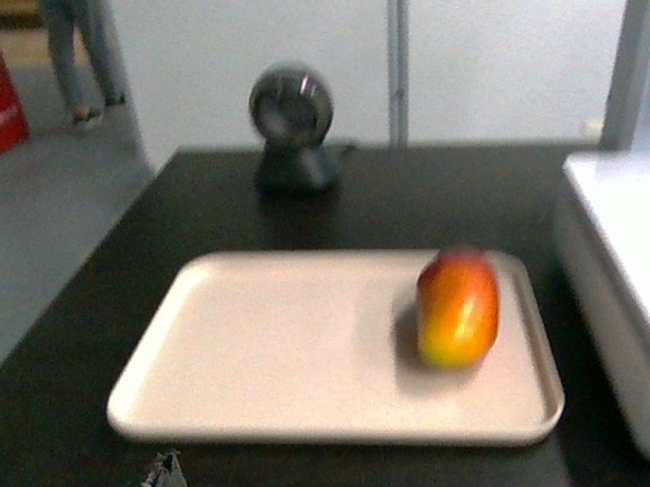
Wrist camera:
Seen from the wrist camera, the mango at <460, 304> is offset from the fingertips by 0.052 m right.
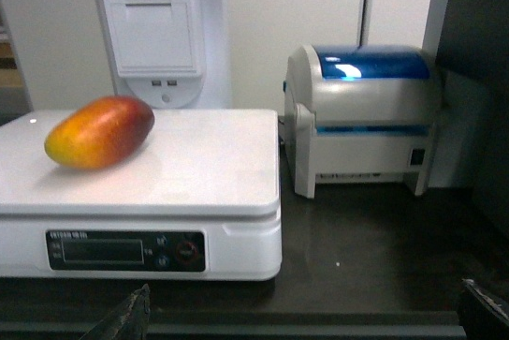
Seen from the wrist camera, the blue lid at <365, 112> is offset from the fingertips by 0.104 m right.
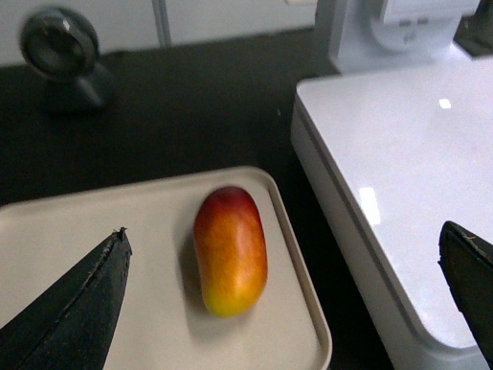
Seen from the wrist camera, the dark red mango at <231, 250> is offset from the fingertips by 0.021 m left.
